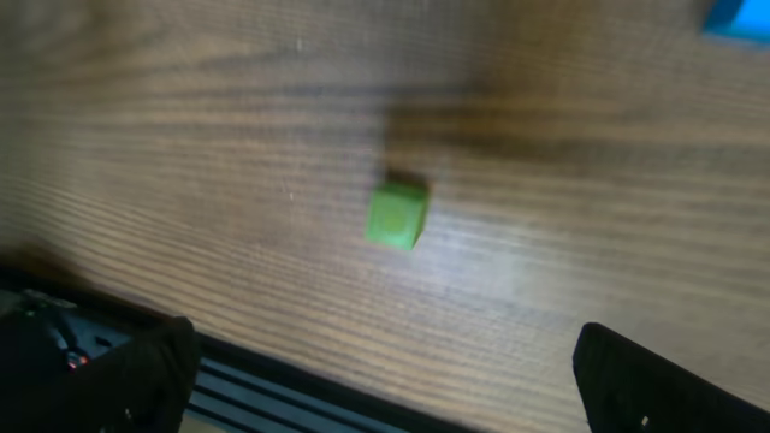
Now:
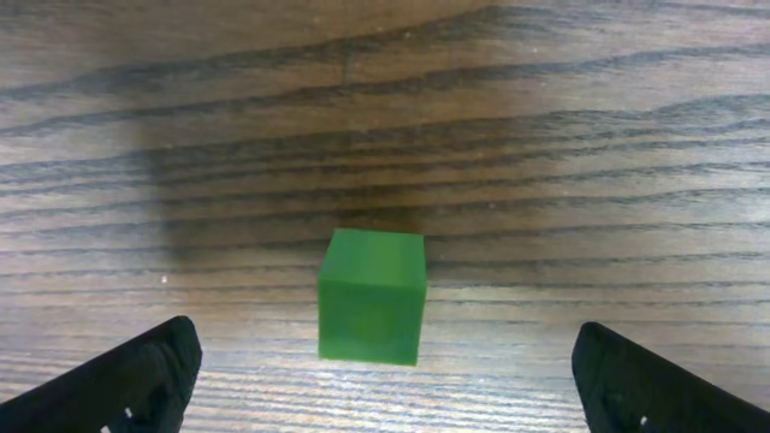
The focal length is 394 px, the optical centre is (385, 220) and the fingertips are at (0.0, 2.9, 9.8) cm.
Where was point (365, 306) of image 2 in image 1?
[391, 213]
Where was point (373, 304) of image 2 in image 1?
[395, 212]
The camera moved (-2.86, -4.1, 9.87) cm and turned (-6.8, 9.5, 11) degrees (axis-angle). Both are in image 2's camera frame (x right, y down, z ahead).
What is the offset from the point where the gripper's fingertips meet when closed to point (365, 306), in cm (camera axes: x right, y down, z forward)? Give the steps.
Match in image 1: (391, 213)
Lens distortion: small
Without the rotation = (391, 213) rotated by (6.8, -9.5, -11) degrees = (319, 171)
Parallax in y = 171 − 306 = -135 px
Pixels from centre = 171 − 220 = -49 px
Depth = (focal length × move down − pixels from centre × move ahead) ÷ parallax = (394 × (-4.1) − (-49) × 9.87) ÷ (-135) = (-1615.4 − (-483.63)) ÷ (-135) = -1131.77 ÷ (-135) = 8.4 cm
Right of the camera = (x − centre x) × depth ÷ focal length = (365 − 385) × 8.4 ÷ 394 = -0.4 cm
Down from the camera = (y − centre y) × depth ÷ focal length = (306 − 220) × 8.4 ÷ 394 = 1.8 cm
Offset = (right, down, depth) − fingertips = (-0.4, 1.8, 8.4) − (0.0, 2.9, 9.8) = (-0.4, -1.1, -1.4) cm
Between the fingers? maybe
